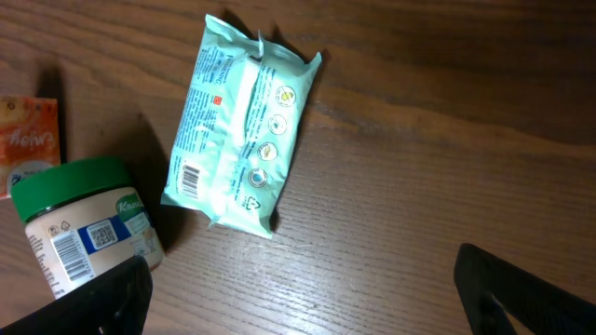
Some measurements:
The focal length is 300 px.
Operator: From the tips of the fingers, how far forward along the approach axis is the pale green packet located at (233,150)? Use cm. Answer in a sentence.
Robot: Along the tool axis, the pale green packet located at (233,150) sits beyond the tool tip by 11.0 cm.
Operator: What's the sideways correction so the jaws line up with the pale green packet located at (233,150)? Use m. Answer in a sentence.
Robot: The lateral offset of the pale green packet located at (233,150) from the gripper fingertips is 0.041 m left.
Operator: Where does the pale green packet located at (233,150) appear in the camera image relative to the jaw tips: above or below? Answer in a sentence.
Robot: The pale green packet located at (233,150) appears above the jaw tips in the camera image.
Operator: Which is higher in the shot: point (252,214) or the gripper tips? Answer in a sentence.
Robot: In the shot, point (252,214) appears higher than the gripper tips.
